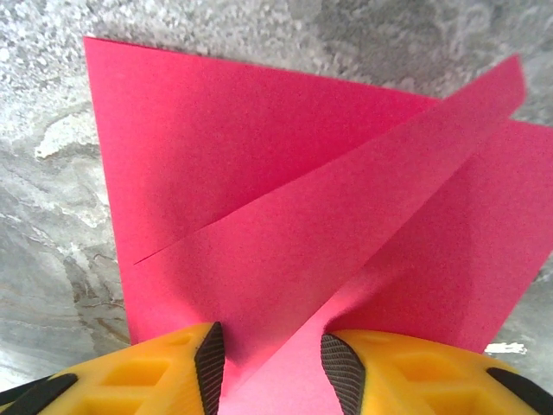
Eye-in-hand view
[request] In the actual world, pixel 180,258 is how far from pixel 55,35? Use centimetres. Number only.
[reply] 5.7
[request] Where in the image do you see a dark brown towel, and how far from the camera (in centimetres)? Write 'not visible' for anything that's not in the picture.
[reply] not visible
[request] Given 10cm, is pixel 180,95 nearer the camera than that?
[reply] Yes
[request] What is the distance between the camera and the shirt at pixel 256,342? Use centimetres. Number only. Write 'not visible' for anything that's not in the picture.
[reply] not visible
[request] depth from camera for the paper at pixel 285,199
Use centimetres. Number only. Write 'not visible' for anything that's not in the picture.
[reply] 7.0
